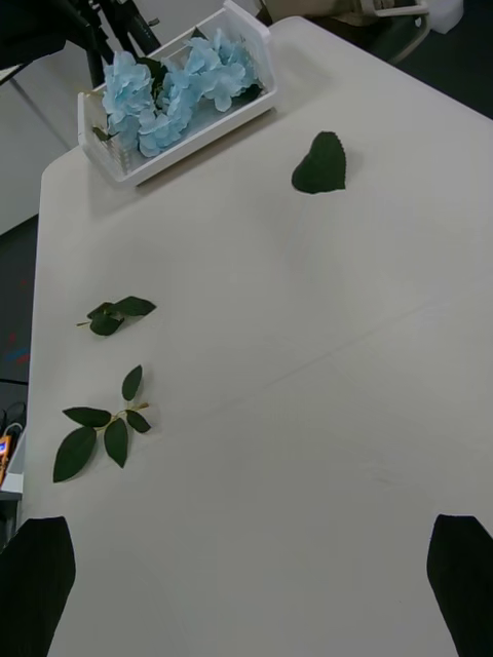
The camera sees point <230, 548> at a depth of 35.4 centimetres.
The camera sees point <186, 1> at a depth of 192.1 centimetres.
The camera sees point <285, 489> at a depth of 36.4 centimetres.
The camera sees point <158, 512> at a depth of 39.7 centimetres.
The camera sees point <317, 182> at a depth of 56.5 centimetres.
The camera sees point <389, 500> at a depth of 32.7 centimetres.
